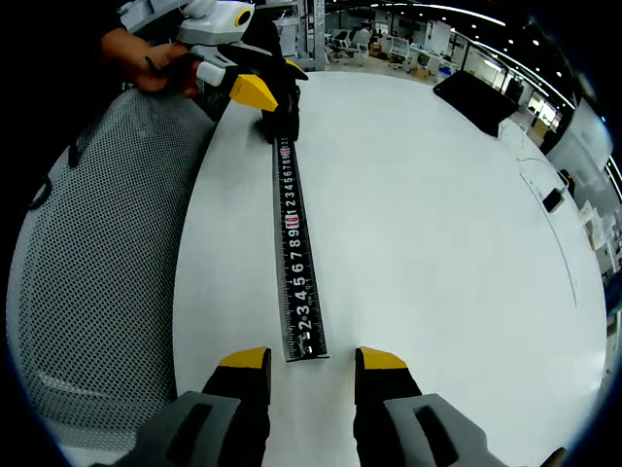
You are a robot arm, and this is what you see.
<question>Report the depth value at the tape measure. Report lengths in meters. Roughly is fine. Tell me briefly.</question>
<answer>It's 0.13m away.</answer>
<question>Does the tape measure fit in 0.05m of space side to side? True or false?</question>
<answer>True</answer>
